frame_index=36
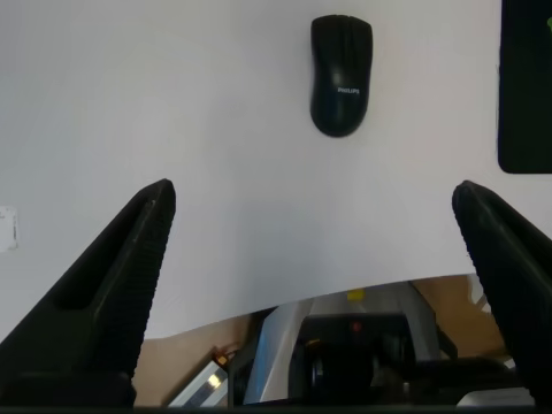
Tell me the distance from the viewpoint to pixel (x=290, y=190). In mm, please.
about 360 mm
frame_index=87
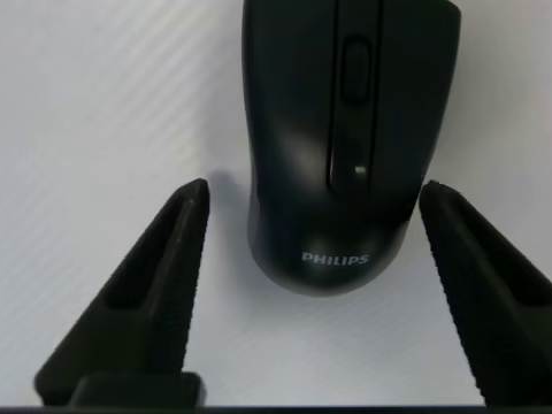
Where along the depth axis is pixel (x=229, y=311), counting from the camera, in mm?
about 168 mm
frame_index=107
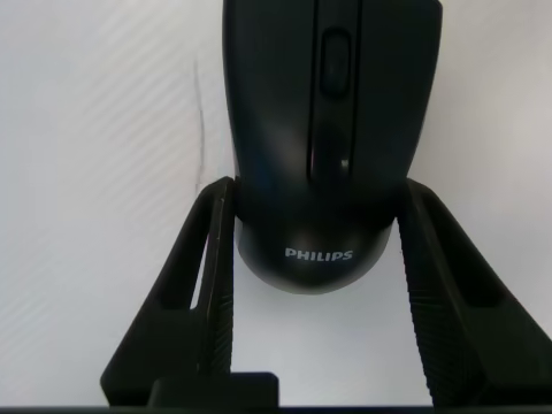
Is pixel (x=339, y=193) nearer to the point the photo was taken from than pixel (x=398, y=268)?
yes
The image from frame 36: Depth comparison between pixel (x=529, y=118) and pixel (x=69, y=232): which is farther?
pixel (x=529, y=118)
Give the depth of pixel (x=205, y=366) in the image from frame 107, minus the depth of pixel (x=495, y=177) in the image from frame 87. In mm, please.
-70 mm
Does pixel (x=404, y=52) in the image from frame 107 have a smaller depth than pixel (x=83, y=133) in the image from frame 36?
yes
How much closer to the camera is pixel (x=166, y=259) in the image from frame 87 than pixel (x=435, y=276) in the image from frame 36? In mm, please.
300 mm
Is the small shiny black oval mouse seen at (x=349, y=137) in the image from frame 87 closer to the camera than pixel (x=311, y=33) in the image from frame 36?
yes
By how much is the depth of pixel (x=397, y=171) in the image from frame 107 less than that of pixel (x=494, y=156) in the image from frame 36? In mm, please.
288 mm
